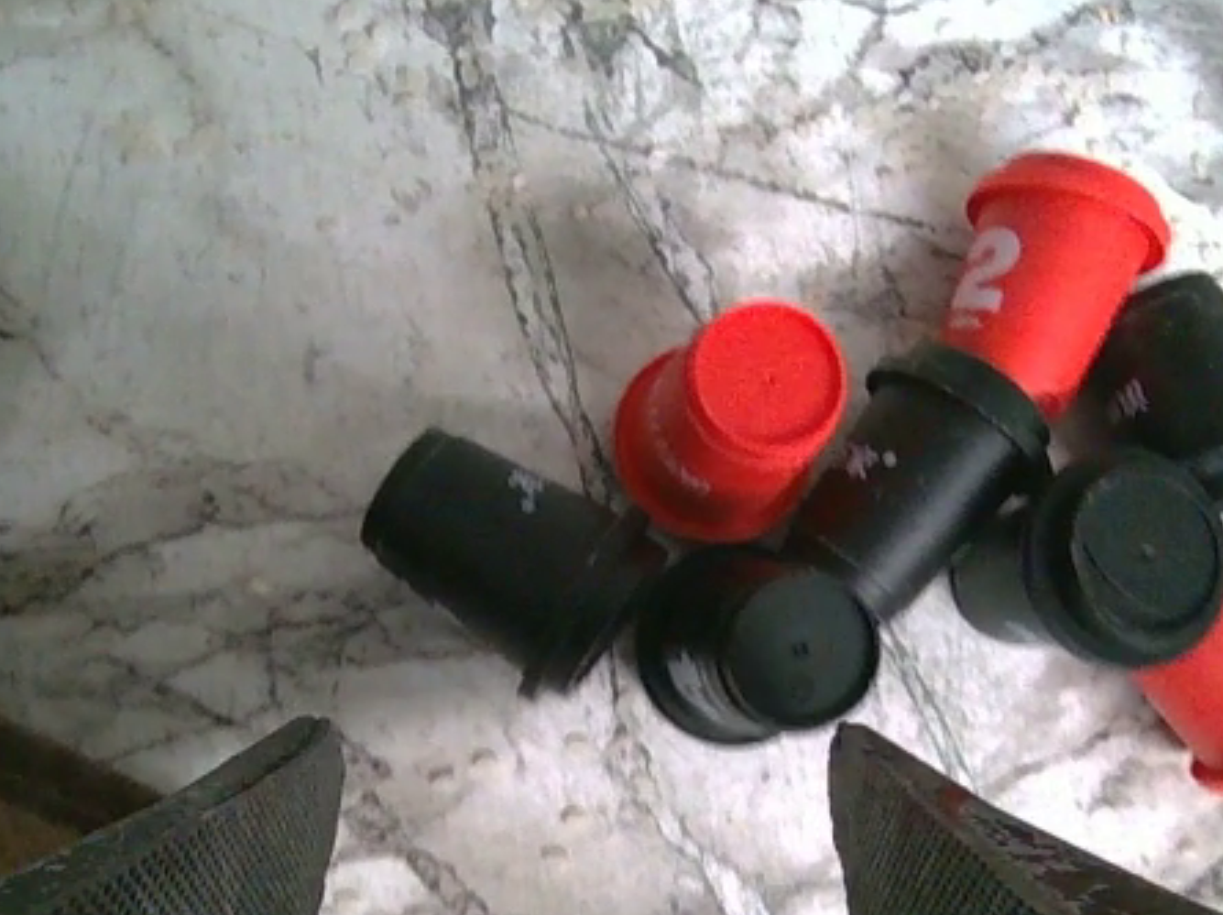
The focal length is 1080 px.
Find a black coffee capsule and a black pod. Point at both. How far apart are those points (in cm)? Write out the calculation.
Black coffee capsule: at (754, 644), depth ≈ 15.9 cm
Black pod: at (534, 567), depth ≈ 16.3 cm
Difference across the image ≈ 3.5 cm
Depth difference = 16.3 - 15.9 = 0.4 cm
Total distance = √(difference across the image² + depth difference²) = √(3.5² + 0.4²) = 3.5 cm
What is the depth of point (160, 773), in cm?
18.1
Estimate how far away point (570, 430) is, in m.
0.198
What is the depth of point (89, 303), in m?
0.184
